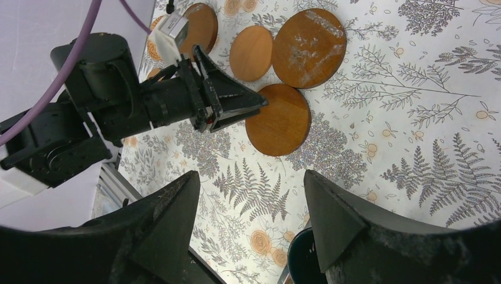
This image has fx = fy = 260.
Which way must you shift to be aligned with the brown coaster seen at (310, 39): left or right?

right

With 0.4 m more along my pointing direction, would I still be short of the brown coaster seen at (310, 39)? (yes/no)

no

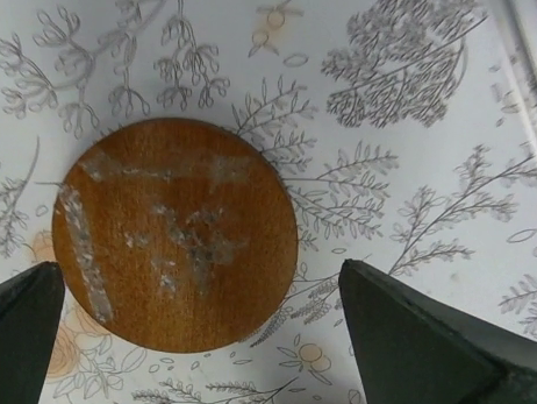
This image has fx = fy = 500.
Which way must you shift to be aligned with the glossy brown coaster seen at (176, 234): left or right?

left

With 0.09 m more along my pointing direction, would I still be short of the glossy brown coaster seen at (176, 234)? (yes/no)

no

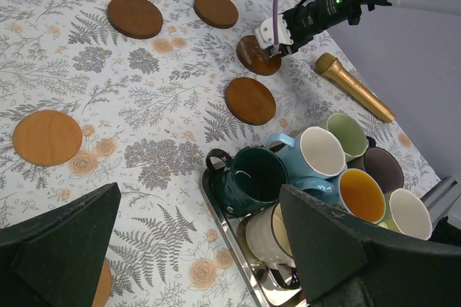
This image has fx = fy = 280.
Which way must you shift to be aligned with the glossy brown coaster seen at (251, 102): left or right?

right

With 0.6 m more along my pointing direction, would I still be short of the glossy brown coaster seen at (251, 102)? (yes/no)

no

